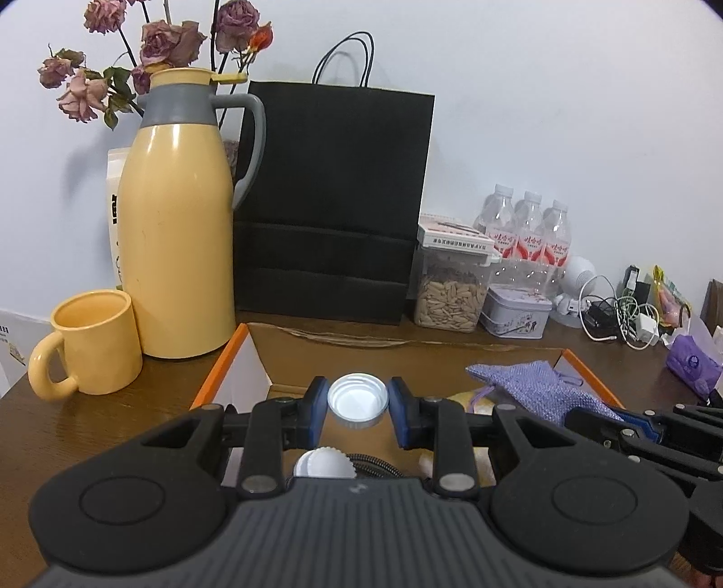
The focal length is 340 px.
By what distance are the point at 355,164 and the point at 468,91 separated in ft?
0.867

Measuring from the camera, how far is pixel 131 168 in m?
0.263

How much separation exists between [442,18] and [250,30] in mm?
345

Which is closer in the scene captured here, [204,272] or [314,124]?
[204,272]

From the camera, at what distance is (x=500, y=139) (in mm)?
500

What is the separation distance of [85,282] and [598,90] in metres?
1.151

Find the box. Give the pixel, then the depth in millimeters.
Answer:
[235, 358], 248 millimeters

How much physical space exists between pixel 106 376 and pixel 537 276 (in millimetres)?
648

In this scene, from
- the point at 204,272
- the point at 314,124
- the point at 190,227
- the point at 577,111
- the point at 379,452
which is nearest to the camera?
the point at 379,452

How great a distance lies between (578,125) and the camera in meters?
0.484

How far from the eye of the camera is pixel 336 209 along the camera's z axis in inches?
17.10

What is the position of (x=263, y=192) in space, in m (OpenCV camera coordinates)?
(-0.129, -0.148, 0.426)

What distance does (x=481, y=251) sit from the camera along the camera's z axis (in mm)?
416

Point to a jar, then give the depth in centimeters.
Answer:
(358, 400), 13.2 centimeters

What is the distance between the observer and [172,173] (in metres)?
0.271

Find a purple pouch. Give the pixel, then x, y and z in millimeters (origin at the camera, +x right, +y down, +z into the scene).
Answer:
[528, 385], at (107, 52, 190)

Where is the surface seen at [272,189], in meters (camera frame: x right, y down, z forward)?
(-0.116, -0.151, 0.425)

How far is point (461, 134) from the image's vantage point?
498 mm

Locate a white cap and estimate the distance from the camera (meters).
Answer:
(323, 462), 0.191 meters

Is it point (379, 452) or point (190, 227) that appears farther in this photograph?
point (190, 227)

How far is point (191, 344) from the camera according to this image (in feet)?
1.097
